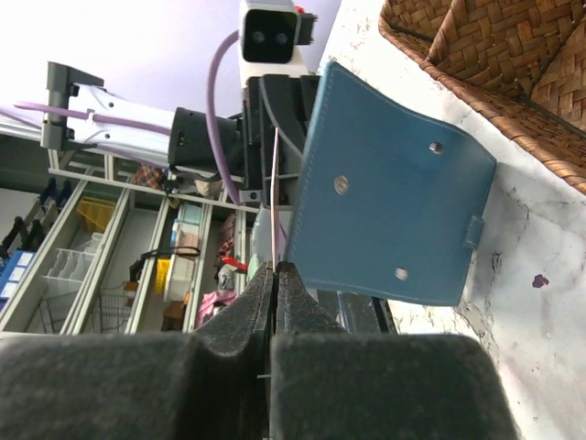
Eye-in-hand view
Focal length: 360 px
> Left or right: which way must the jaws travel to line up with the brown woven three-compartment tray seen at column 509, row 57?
right
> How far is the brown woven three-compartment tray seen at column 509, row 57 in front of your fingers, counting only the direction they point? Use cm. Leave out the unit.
13.2
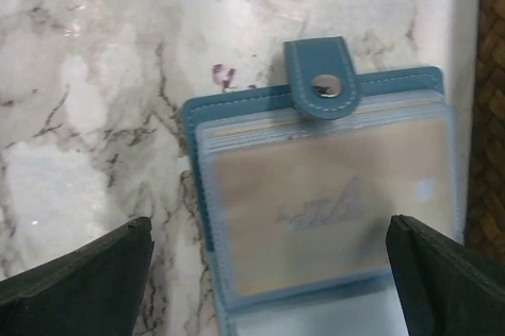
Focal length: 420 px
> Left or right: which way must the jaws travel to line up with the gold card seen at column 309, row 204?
right
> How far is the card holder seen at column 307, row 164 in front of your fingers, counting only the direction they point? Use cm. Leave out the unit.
1.7
